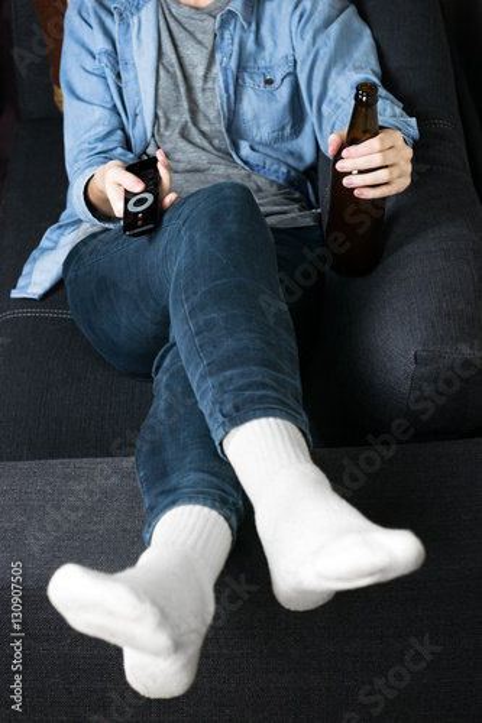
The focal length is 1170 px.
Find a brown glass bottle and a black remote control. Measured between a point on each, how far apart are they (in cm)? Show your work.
Brown glass bottle: at (352, 210), depth ≈ 151.4 cm
Black remote control: at (142, 200), depth ≈ 146.9 cm
Difference in the image plane ≈ 26.8 cm
Depth difference = 151.4 - 146.9 = 4.5 cm
Distance = sqrt(difference in the image plane^2 + depth difference^2) = sqrt(26.8^2 + 4.5^2) = 27.2 cm
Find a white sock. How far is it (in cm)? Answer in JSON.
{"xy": [310, 519], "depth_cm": 114.9}
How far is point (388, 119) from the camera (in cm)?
156.0
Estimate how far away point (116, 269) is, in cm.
151.2
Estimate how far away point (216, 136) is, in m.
1.718
